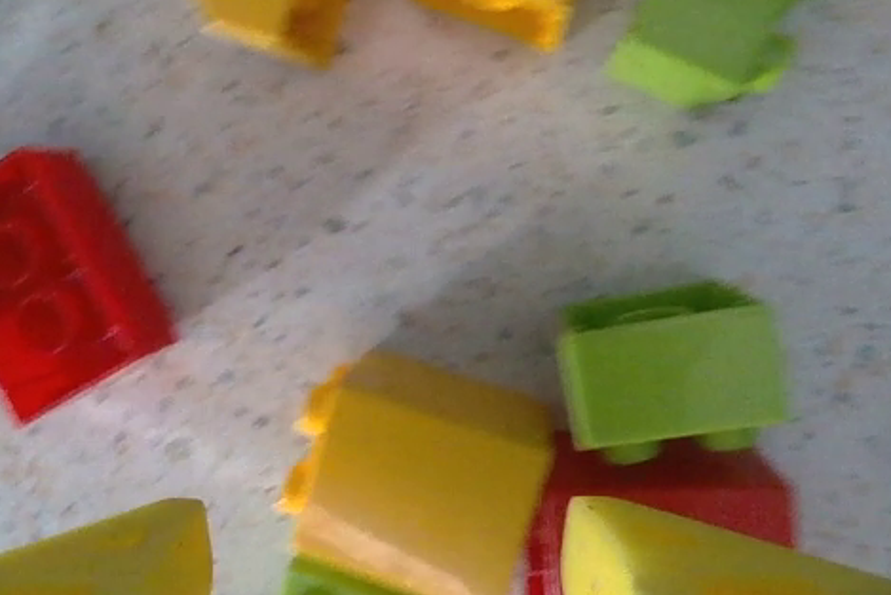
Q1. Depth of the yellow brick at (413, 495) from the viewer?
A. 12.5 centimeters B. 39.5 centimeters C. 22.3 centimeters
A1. A. 12.5 centimeters

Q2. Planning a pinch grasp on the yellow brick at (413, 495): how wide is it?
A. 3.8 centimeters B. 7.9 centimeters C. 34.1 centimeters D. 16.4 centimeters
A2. A. 3.8 centimeters

